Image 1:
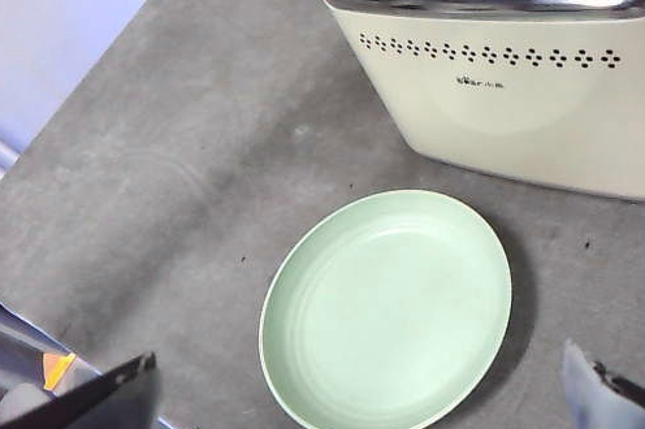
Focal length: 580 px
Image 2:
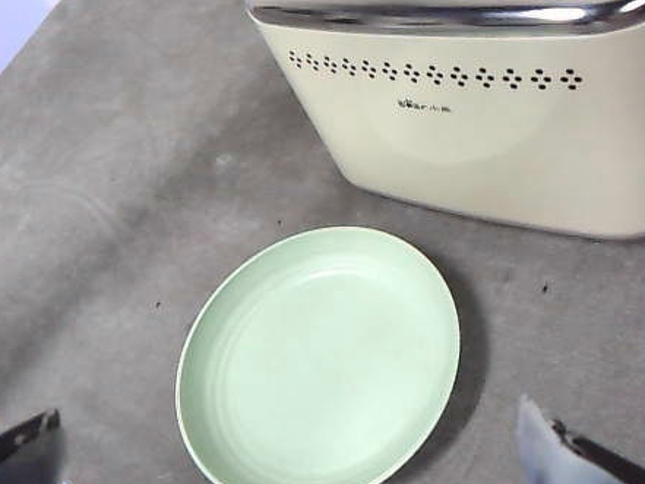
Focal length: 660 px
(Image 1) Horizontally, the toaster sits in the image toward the right.
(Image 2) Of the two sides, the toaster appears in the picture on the right.
